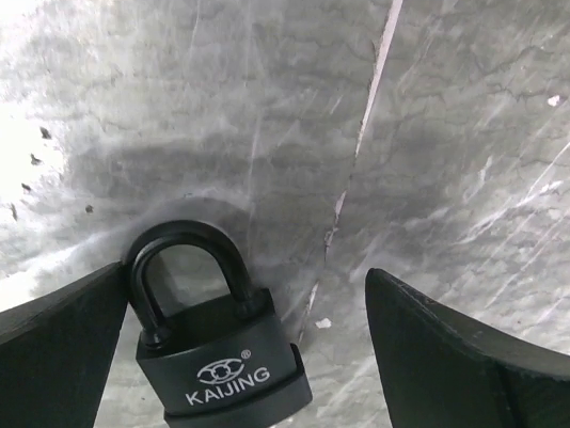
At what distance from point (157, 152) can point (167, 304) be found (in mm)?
61

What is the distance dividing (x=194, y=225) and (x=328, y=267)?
0.057 metres

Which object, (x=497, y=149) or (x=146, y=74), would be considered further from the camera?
(x=497, y=149)

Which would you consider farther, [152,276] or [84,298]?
[152,276]

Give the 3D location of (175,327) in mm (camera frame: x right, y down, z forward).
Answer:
(-41, 42, 153)

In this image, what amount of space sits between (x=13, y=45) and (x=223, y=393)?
0.129 m

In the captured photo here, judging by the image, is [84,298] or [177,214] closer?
[84,298]

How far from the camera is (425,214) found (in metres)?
0.166

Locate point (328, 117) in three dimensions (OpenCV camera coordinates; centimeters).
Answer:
(1.4, -3.2, 14.1)

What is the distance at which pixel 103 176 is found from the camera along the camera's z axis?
0.437 feet

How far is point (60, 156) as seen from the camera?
127 millimetres

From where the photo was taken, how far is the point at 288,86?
133 mm

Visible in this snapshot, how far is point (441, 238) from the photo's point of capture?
173 millimetres

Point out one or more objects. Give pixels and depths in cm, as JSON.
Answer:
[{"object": "tabletop", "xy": [457, 127], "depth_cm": 15.2}, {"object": "black padlock", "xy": [217, 367], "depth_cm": 14.4}]

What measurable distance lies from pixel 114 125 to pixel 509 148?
14.1 centimetres

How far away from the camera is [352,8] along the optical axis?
0.127m

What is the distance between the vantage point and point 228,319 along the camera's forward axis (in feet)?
0.491

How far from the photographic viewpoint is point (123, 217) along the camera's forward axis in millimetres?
141
